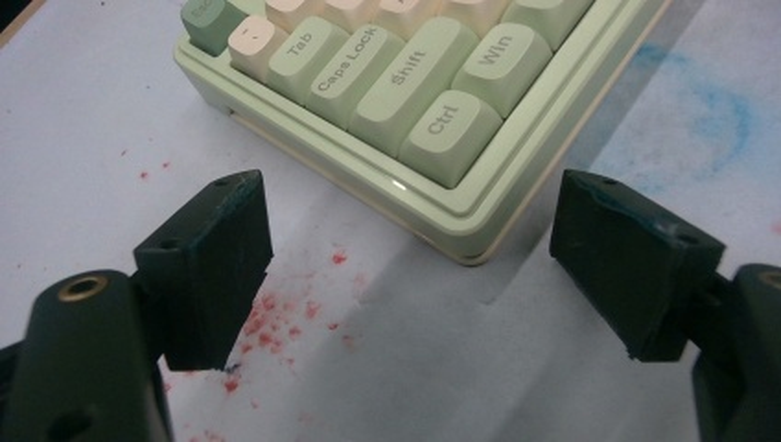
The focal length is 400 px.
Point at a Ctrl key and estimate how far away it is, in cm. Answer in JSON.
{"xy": [454, 131], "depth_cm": 9.6}
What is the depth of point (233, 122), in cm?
17.0
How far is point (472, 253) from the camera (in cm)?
10.5
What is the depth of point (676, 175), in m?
0.10
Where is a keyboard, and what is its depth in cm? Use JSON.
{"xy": [426, 96], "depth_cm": 10.6}
